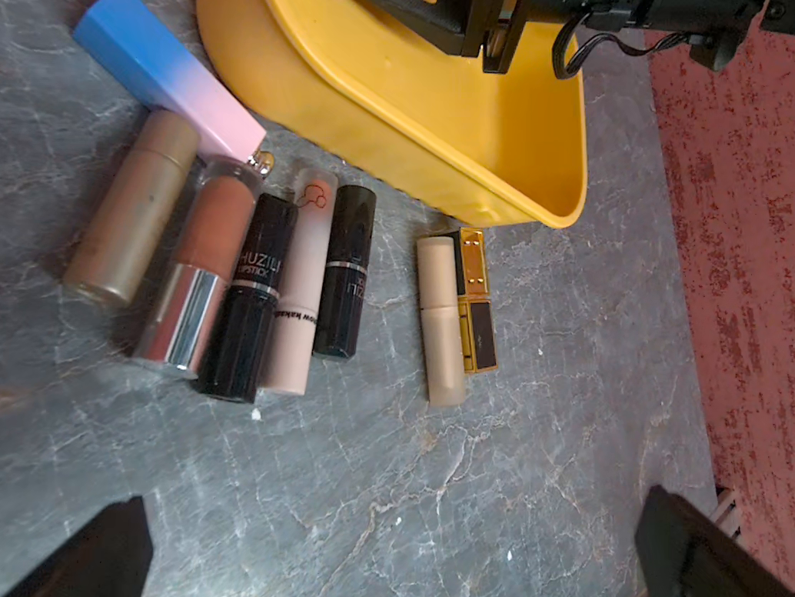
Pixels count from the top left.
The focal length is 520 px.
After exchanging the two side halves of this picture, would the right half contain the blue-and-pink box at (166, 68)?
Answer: Yes
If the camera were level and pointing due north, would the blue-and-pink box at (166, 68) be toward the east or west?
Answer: West
